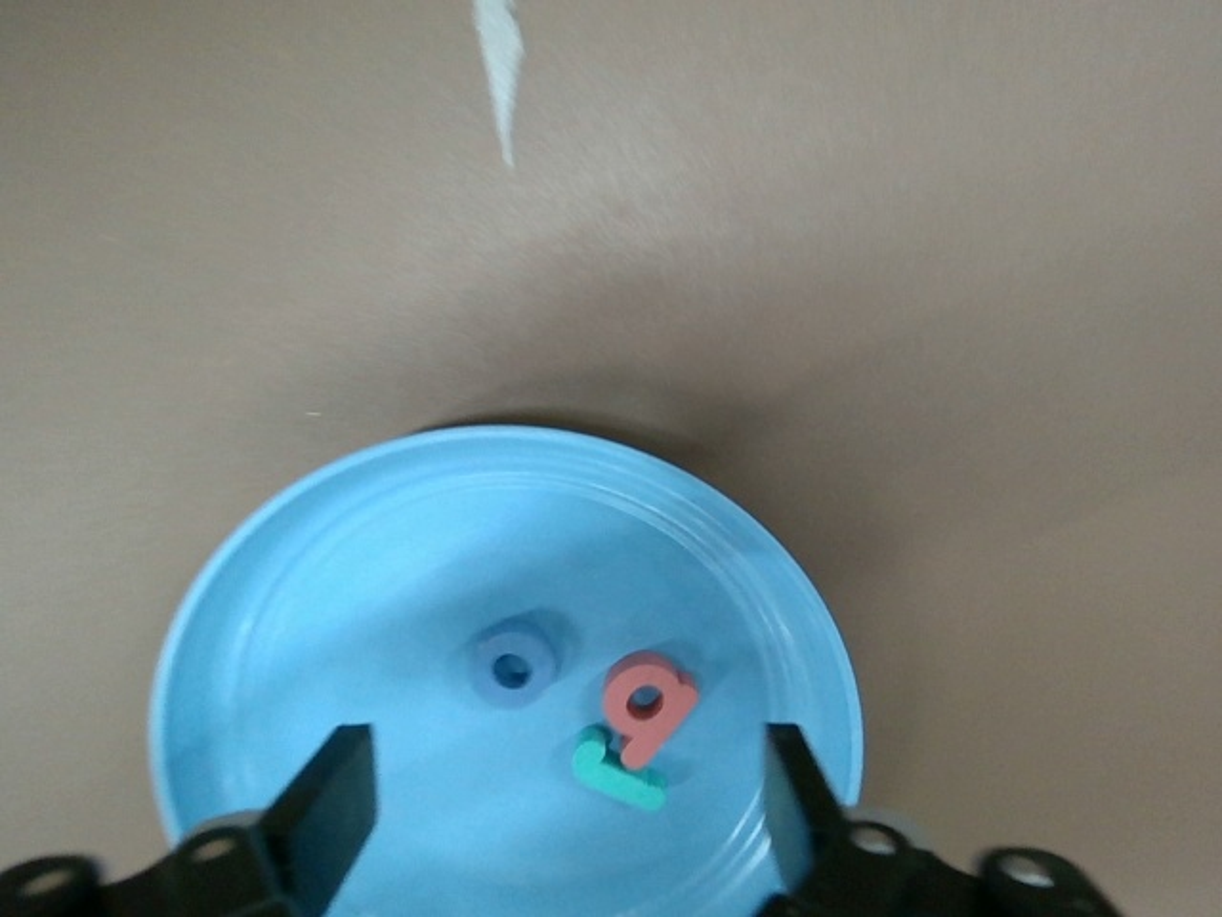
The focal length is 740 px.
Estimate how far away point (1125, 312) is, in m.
0.206
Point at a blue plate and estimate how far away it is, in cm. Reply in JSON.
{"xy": [340, 610], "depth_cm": 21.8}
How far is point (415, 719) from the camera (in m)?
0.227
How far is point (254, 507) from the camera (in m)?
0.214
